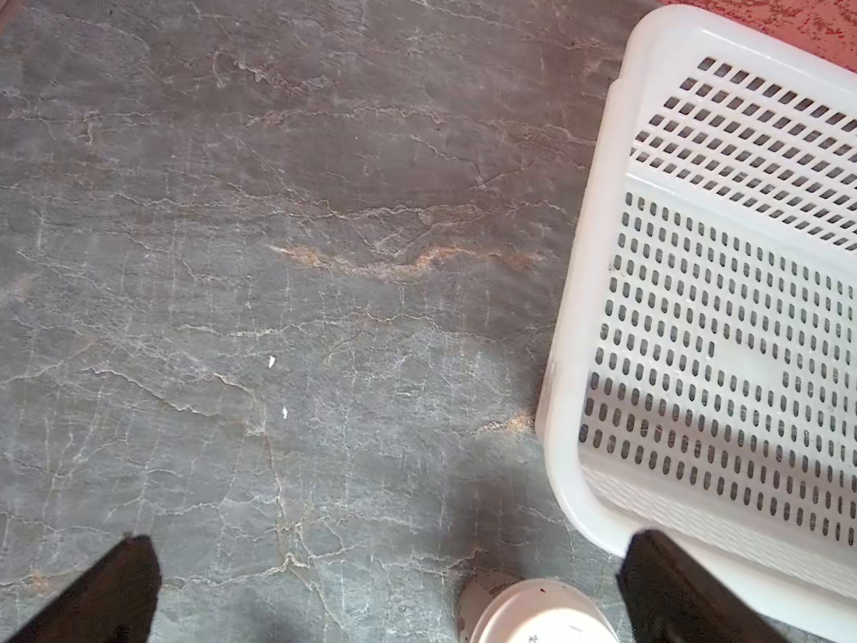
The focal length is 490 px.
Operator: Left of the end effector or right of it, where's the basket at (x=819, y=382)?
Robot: Going by the photo, right.
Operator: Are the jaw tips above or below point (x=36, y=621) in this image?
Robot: The jaw tips appear above point (x=36, y=621) in the image.
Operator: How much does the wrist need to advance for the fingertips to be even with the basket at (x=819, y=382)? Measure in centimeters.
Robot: 20.8 cm ahead.
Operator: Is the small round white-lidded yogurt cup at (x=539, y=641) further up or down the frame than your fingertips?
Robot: In the frame, the small round white-lidded yogurt cup at (x=539, y=641) appears further down.
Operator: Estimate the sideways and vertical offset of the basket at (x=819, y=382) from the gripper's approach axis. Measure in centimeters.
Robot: It's 29.5 cm right and 12.2 cm down in the gripper's frame.
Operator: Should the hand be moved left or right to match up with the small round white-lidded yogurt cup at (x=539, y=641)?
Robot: The small round white-lidded yogurt cup at (x=539, y=641)? right.
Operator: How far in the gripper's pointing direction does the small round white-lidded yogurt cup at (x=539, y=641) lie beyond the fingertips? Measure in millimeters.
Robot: Approximately 64 mm.
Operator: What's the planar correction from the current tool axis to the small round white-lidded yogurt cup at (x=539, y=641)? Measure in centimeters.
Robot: It's 6.6 cm right and 14.4 cm down.
